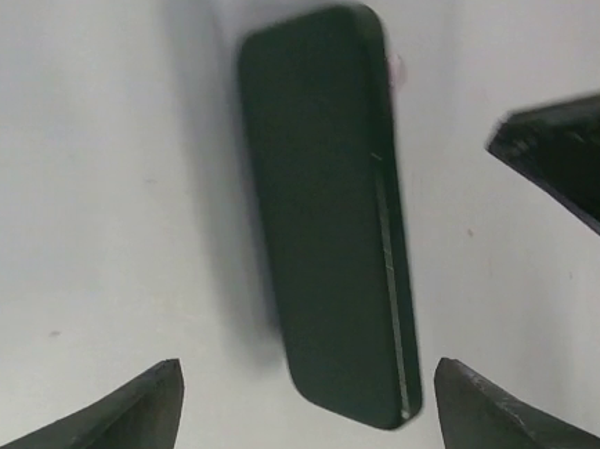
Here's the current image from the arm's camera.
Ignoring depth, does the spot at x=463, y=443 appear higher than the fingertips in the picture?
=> No.
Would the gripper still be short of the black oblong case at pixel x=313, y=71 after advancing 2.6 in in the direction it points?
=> Yes.
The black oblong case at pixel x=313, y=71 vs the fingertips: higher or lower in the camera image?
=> Higher.
